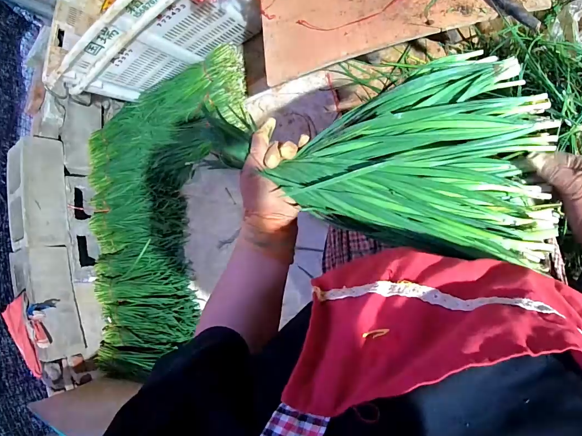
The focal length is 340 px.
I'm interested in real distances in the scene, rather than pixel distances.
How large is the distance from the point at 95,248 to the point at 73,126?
493 mm

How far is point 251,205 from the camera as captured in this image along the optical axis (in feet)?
1.257

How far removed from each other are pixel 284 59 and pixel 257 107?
0.331m

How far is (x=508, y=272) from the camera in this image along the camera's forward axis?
0.198 m

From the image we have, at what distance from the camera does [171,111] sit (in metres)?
1.004

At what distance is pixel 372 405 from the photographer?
0.143 m

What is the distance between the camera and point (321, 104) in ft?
2.717

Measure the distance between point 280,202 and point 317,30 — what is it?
15.11 inches

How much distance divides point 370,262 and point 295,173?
0.498ft

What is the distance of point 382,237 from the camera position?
1.063 ft

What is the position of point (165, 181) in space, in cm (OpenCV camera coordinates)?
(-40.9, -10.9, 104.8)

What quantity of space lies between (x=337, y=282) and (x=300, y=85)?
74.7 centimetres

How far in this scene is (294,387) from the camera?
0.515 ft

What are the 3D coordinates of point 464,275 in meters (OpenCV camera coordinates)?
(0.112, 0.040, 0.200)

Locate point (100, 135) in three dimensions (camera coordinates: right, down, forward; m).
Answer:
(-0.756, -0.298, 1.156)

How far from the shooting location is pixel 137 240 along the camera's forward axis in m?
1.120

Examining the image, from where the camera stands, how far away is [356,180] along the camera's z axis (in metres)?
0.321

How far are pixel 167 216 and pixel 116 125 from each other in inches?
16.70
